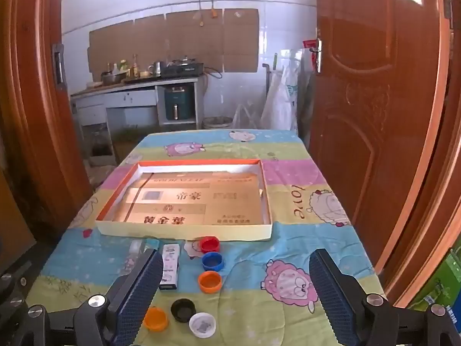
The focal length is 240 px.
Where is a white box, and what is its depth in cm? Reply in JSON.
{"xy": [170, 265], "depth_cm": 31.3}
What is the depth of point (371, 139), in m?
0.70
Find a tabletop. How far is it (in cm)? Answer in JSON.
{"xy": [299, 172], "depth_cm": 56.2}
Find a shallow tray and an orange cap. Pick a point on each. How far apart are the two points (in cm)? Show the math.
Shallow tray: at (185, 229), depth ≈ 35.6 cm
Orange cap: at (210, 280), depth ≈ 29.8 cm
Gap across the image ≈ 7.5 cm
Depth gap = 35.6 - 29.8 = 5.8 cm
Total distance = sqrt(gap across the image^2 + depth gap^2) = sqrt(7.5^2 + 5.8^2) = 9.5 cm
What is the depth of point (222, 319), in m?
0.25
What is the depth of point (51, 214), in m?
0.35
